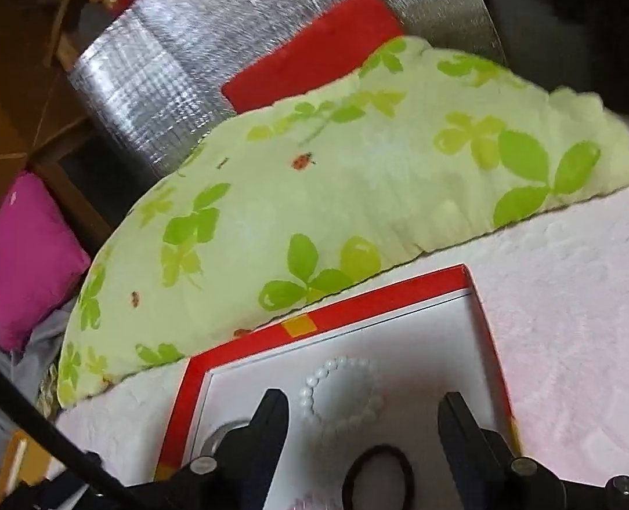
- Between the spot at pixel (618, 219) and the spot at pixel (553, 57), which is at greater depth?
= spot at pixel (553, 57)
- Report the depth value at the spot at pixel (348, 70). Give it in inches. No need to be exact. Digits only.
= 26
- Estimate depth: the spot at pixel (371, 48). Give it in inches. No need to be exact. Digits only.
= 25
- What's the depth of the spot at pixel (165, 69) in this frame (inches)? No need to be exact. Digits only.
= 30
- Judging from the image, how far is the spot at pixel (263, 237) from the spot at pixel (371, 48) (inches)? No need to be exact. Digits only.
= 21
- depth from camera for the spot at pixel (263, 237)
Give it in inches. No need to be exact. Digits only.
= 13
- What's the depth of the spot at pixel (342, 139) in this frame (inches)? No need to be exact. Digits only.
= 12
